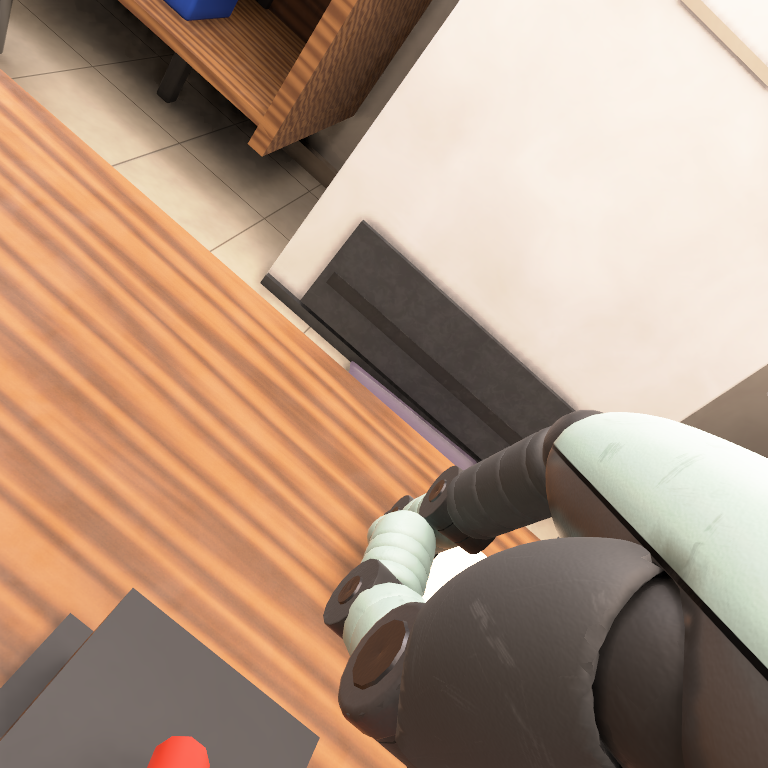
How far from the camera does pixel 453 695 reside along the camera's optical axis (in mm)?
84

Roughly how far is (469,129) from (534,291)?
48.7 centimetres

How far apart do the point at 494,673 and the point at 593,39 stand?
1.81 m

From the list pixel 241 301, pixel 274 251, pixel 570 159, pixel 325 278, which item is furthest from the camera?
pixel 274 251

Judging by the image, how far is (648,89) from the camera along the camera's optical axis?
1.61 metres

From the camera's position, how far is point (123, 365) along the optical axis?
0.62 m

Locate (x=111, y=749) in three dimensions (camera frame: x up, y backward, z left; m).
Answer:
(-0.178, -0.329, 0.133)

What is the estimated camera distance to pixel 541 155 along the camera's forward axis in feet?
5.79

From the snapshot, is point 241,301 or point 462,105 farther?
point 462,105

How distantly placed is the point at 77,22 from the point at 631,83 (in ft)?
6.74

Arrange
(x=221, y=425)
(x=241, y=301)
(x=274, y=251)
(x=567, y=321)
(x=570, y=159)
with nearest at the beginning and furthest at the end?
(x=221, y=425), (x=241, y=301), (x=570, y=159), (x=567, y=321), (x=274, y=251)

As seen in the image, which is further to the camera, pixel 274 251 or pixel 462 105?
pixel 274 251

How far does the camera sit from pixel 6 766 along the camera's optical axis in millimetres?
301

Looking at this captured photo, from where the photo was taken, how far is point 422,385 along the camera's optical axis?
2207mm

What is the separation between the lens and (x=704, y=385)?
6.310 ft

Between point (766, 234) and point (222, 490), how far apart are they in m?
1.61

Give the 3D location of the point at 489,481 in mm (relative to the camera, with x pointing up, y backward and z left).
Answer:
(-21, -143, -22)

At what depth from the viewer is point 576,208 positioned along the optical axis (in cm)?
180.2

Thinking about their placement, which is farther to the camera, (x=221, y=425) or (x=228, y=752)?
(x=221, y=425)

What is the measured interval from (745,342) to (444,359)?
2.777 ft

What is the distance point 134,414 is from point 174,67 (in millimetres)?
2272

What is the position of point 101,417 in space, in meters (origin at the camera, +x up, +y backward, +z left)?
(-0.029, -0.578, 0.242)

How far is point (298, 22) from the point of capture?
8.720 feet
